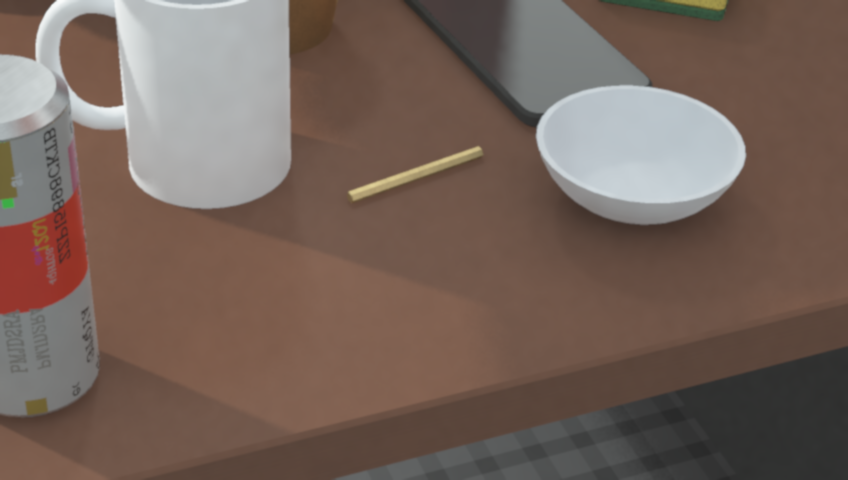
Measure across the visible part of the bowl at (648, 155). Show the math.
True span ≈ 9.1 cm
Opposite edges: (541, 155), (744, 155)
Apparent span = 744 - 541 = 203 px
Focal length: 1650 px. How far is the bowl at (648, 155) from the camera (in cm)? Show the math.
Depth = focal length · true span / apparent span = 1650 · 9.1 / 203 = 74.0 cm
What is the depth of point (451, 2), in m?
0.879
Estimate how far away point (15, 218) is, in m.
0.569
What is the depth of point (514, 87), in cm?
81.4
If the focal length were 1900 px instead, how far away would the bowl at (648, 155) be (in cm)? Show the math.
Depth = focal length · true span / apparent span = 1900 · 9.1 / 203 = 85.2 cm
